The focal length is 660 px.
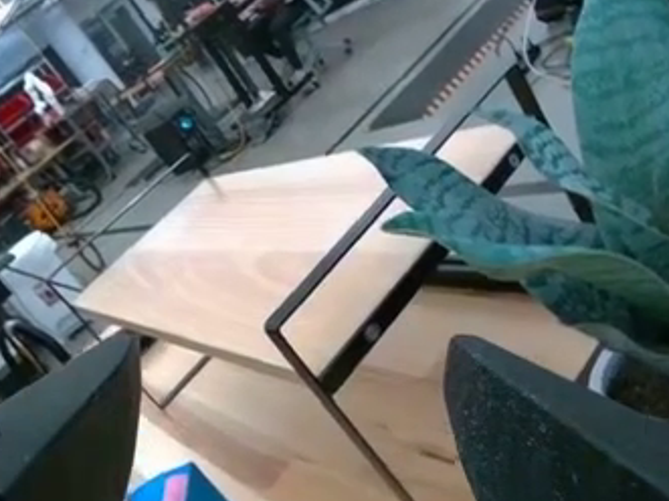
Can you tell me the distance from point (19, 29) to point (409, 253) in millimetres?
3973

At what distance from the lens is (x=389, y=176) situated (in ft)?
0.970

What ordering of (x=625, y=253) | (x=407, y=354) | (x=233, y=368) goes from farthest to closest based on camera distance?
(x=233, y=368)
(x=407, y=354)
(x=625, y=253)

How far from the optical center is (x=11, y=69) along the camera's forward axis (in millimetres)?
3568

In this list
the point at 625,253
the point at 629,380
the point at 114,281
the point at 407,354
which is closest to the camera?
the point at 625,253

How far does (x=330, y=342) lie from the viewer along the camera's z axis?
0.305 meters

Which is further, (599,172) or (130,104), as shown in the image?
(130,104)

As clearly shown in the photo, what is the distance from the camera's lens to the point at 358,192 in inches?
16.96

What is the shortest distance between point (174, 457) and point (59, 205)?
3538mm

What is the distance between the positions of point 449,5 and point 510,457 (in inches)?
145.98

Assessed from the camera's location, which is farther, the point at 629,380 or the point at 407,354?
the point at 407,354

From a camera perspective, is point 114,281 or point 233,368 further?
point 233,368

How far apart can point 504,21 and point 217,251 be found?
109.92 inches

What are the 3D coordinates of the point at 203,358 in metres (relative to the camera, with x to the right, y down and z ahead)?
(-0.143, 0.117, 0.694)

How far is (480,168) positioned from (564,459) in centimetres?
29.6

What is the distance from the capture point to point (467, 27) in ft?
10.452

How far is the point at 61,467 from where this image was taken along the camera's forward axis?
0.072 m

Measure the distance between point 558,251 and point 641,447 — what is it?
0.139 m

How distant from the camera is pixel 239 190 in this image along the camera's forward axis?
0.581 meters

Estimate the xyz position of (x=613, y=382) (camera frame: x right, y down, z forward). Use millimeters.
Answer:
(120, 58, 307)

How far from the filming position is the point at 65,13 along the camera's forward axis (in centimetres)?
365.0

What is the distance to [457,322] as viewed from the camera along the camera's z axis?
521 millimetres

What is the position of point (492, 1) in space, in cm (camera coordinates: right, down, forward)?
(73.9, -120.1, 328.5)
